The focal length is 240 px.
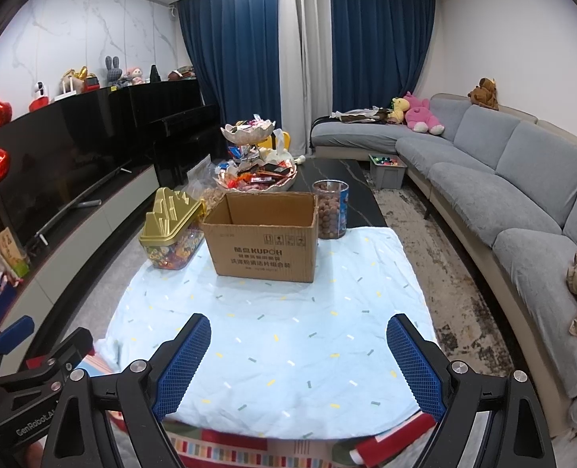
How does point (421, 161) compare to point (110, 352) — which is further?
point (421, 161)

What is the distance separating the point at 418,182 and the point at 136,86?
7.725 feet

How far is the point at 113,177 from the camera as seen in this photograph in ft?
5.18

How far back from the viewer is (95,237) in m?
1.14

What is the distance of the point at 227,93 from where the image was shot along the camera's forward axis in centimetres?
245.6

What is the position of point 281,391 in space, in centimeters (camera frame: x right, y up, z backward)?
(-1.3, -25.2, -33.4)

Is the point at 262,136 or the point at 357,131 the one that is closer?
the point at 262,136

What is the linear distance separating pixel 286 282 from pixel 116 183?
164.4 centimetres

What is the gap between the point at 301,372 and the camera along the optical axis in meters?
0.36

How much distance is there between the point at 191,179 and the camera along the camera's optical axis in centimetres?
77.3

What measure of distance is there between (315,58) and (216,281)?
107.88 inches

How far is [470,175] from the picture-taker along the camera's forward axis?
101.1 centimetres

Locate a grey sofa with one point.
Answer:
[513,195]

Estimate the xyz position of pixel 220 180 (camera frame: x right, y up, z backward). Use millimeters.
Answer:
(-239, 189, -830)

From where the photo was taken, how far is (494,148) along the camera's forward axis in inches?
48.36

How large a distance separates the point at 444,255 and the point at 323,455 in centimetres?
120.1

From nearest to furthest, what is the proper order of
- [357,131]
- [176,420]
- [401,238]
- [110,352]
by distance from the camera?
[176,420] < [110,352] < [401,238] < [357,131]

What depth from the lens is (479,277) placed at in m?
0.96
